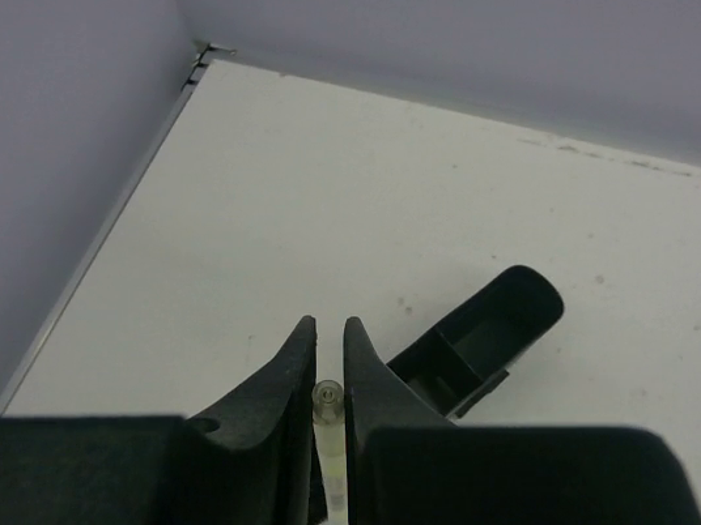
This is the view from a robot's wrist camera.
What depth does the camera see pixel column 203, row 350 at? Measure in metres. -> About 0.45 m.
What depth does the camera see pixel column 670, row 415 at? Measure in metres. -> About 0.41 m.
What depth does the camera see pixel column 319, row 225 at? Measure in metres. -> About 0.51 m.
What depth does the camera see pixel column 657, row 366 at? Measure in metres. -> About 0.43 m.
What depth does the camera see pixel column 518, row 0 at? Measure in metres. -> About 0.46 m.
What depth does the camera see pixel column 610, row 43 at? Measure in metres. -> About 0.47 m.
